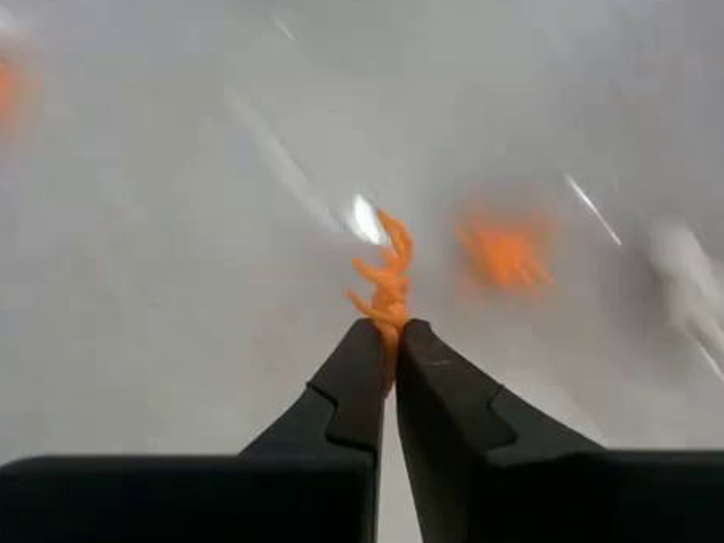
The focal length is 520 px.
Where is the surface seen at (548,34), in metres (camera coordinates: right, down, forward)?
(0.050, -0.063, 0.138)

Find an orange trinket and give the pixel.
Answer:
[390, 281]

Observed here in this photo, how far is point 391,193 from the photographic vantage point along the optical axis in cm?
15.2

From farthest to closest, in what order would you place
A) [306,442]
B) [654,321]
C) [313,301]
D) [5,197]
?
[5,197] > [313,301] > [654,321] > [306,442]

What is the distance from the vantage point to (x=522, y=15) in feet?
0.455

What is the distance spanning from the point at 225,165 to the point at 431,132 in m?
0.065

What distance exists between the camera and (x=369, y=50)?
0.149 meters

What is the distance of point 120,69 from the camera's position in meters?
0.167

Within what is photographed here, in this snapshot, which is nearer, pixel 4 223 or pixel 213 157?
pixel 213 157

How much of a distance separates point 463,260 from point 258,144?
7.1 cm

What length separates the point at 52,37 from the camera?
0.171 meters

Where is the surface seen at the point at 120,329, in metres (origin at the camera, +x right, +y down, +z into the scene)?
(-0.083, 0.020, 0.178)

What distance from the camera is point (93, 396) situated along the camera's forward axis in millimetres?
184

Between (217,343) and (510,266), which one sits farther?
(217,343)

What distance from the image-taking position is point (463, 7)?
0.142m

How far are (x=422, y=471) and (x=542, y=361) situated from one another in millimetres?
76

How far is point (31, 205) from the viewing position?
0.592 feet

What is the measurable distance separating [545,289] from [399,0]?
0.297ft
